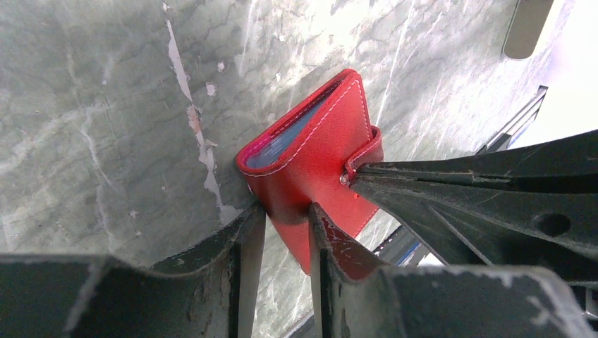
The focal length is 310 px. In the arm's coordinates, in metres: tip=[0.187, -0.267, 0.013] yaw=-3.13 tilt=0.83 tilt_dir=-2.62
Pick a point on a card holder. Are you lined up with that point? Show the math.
Card holder: at (300, 162)
Where the gripper would land, going straight down: (285, 206)
Error right in the picture: about 0.003 m
Error up in the picture: about 0.025 m
Picture right, in the arm's axes = (cos(yaw), sin(yaw)) = (cos(-3.13), sin(-3.13)) = (-1.000, -0.012)
Picture up, in the arm's axes = (-sin(yaw), cos(yaw)) = (0.012, -1.000)
Move = error right * picture right + error up * picture up = 0.003 * (-1.000, -0.012) + 0.025 * (0.012, -1.000) = (-0.003, -0.025) m
Goal = tip + move = (0.187, -0.267) + (-0.003, -0.025) = (0.184, -0.292) m
Length of the move = sqrt((-0.003)^2 + (-0.025)^2) = 0.025 m
Lined up (within 0.02 m)? 0.025 >= 0.02, so no
